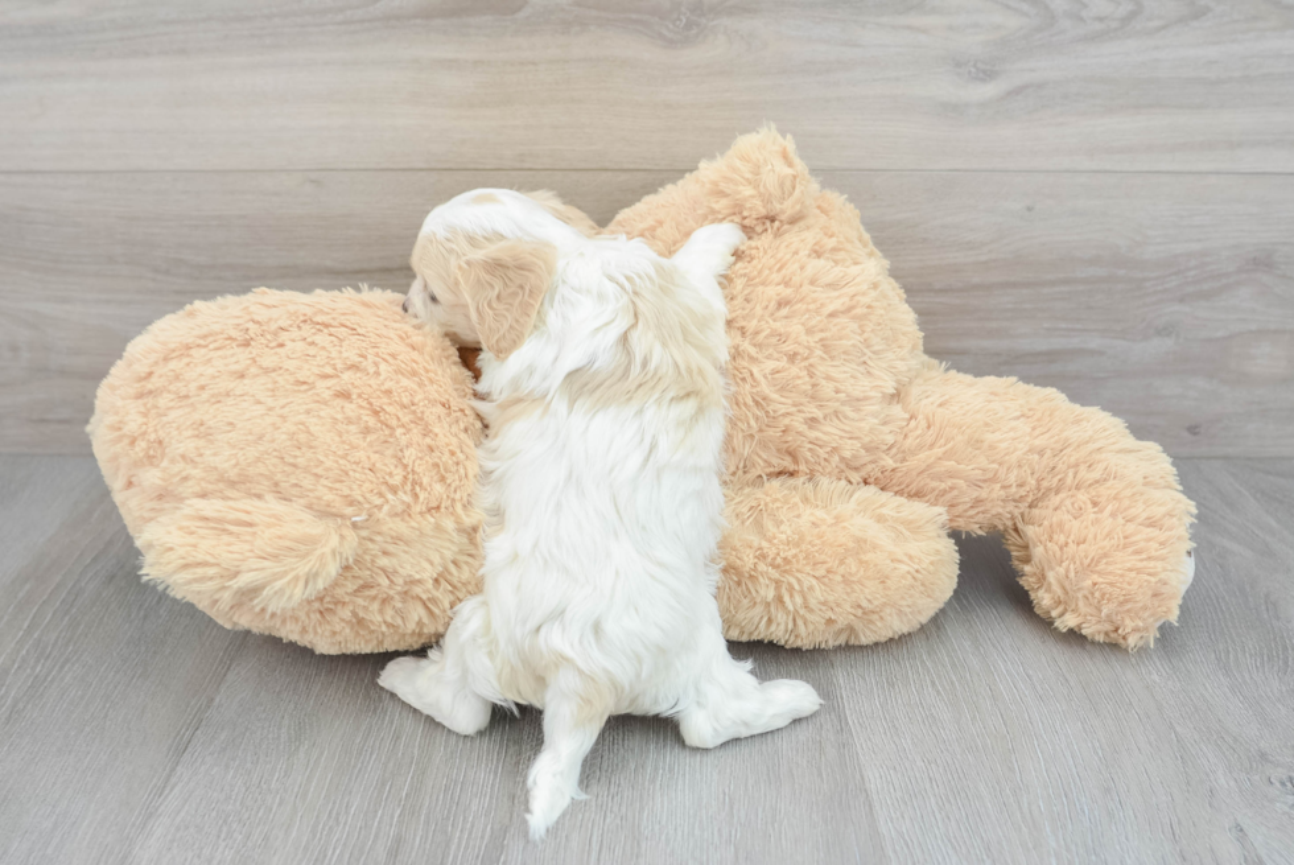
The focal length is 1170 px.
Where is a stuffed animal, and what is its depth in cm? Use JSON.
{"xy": [819, 454], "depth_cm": 64.2}
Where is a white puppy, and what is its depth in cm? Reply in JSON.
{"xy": [586, 485], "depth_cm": 54.4}
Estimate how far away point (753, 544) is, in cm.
61.8
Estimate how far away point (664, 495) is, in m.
0.554
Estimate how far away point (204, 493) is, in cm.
56.0
